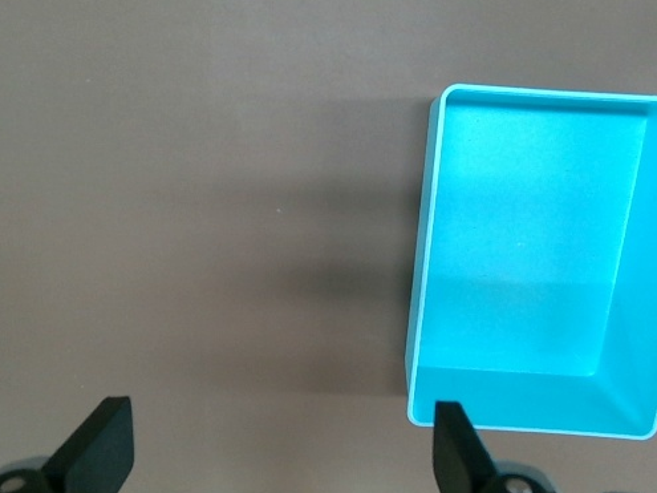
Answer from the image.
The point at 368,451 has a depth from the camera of 62.8 centimetres.
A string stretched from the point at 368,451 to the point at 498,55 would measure 46.9 centimetres.
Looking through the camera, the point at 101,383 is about 61.2 centimetres away.
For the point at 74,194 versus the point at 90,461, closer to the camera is the point at 90,461.
